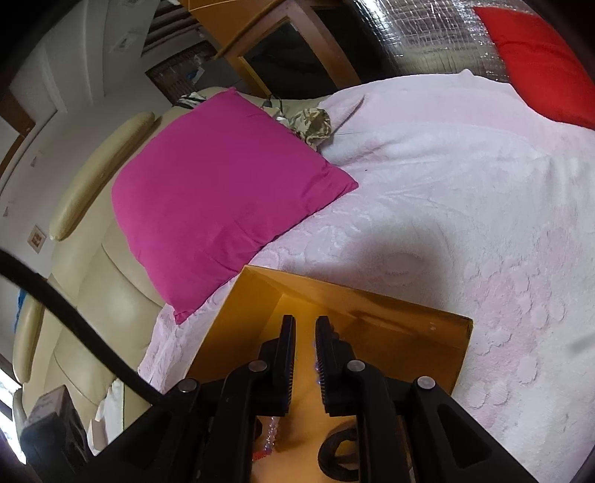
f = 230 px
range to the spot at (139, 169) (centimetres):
33.3
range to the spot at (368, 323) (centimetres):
18.0
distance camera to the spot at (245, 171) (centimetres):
32.0
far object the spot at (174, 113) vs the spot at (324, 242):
spot at (174, 113)
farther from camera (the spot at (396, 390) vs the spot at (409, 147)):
spot at (409, 147)
